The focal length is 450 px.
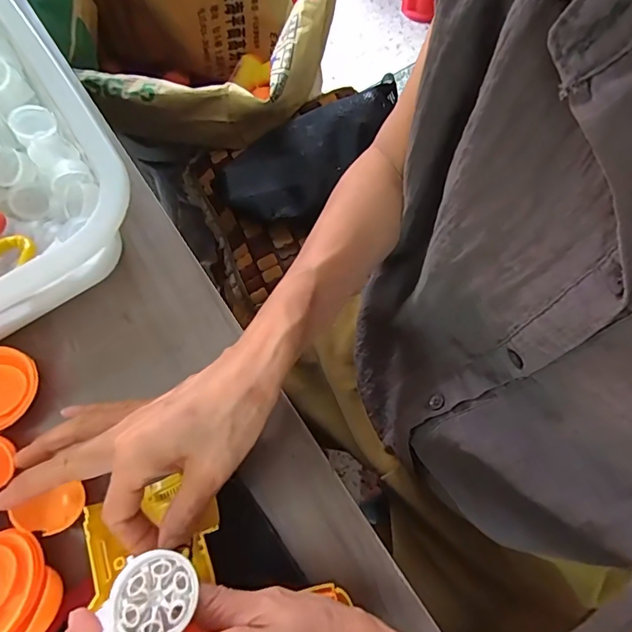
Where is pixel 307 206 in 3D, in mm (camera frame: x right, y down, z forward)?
(-9, -139, 553)

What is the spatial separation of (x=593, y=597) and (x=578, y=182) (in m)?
0.308

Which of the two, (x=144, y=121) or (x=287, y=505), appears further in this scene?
(x=144, y=121)

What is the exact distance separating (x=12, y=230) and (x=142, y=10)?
0.614 metres

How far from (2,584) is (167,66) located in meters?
0.939

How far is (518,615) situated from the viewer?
38.3cm

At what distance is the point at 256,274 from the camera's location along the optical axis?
62.9 centimetres

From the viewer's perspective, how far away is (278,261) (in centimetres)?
62.3

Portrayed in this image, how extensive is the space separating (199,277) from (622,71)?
31.1 centimetres

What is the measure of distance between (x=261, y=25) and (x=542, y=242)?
2.666 feet

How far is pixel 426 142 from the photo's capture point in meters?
0.273

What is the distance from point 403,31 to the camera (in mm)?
1324

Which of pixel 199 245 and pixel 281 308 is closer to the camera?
pixel 281 308

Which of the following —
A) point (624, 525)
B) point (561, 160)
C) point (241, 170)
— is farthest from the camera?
point (241, 170)

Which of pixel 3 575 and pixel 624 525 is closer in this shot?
pixel 624 525

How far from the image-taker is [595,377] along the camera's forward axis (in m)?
0.218

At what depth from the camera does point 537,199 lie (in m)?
0.210

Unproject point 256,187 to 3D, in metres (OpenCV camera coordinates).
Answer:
(-0.076, -0.171, 0.584)

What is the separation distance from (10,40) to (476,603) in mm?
597

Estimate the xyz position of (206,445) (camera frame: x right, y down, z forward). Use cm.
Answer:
(-5.7, 6.8, 25.4)

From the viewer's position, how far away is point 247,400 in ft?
0.843

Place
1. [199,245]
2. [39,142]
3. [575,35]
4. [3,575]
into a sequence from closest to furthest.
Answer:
[575,35], [3,575], [39,142], [199,245]

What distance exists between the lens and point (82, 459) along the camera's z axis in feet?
0.903
